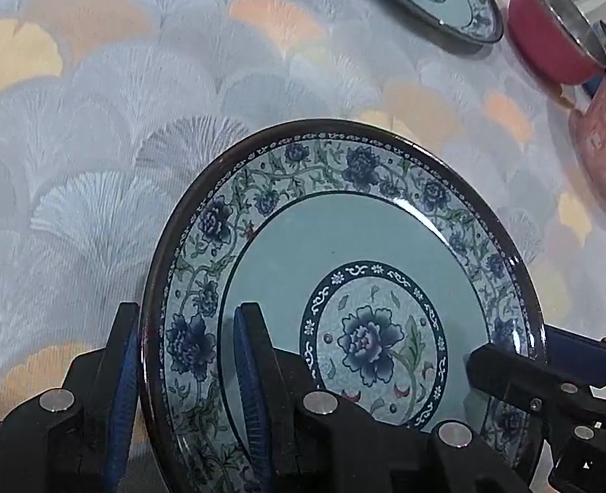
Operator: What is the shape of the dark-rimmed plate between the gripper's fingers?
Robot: Round
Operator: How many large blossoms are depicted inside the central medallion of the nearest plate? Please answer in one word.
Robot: One
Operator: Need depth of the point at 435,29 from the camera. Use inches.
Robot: 11.8
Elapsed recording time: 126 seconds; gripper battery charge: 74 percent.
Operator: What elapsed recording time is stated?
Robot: 126 seconds
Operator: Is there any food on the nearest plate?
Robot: No, the nearest plate has no food on it.
